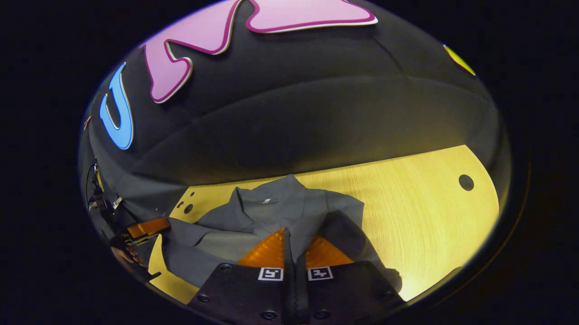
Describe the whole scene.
A fisheye view shows a dark grey collared garment lying on a light wooden tabletop, with a gripper's orange-tipped fingers reaching towards it. Behind the table is a dark backdrop with large pink and blue letter-like shapes on it. The edges of the view are black.
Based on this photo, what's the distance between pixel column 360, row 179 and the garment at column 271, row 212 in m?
0.209 meters
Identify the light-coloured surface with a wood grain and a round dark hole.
It is a wooden tabletop.
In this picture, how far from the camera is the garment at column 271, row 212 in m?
0.292 meters
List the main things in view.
Grey collared garment, wooden tabletop, gripper fingers with black-and-white markers, dark backdrop, pink and blue letter-like shapes
